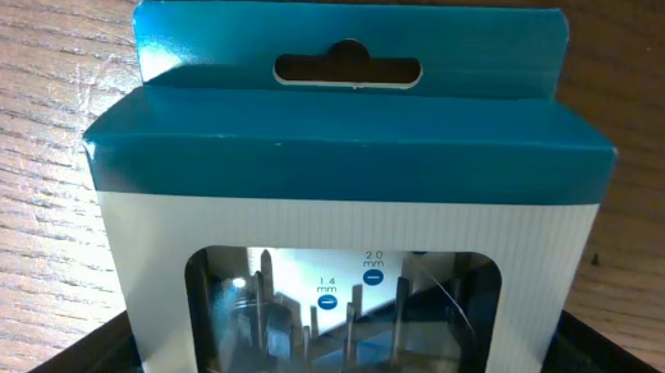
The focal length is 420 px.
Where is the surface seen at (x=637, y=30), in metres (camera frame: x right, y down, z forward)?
(0.055, -0.028, 0.073)

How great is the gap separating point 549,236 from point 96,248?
9.1 centimetres

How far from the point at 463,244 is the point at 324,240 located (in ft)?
0.07

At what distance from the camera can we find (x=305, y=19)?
0.06 metres

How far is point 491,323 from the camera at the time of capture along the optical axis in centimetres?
6.9

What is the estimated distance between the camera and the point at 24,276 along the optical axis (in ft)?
0.32

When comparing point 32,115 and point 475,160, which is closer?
point 475,160

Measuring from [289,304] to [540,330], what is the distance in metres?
0.04

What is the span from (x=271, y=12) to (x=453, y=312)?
6.1 centimetres

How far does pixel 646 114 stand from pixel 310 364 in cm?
8.2

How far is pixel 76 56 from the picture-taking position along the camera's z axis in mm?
75

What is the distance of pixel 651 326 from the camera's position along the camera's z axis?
10.2cm

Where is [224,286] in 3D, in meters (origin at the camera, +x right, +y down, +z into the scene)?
(-0.019, 0.018, 0.076)

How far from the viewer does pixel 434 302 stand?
77 millimetres

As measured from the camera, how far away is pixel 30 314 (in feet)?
0.33

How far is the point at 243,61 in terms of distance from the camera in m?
0.07

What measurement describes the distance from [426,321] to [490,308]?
14 mm

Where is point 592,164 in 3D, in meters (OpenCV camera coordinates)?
(0.035, -0.003, 0.055)

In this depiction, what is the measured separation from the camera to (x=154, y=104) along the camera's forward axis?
6.3 cm
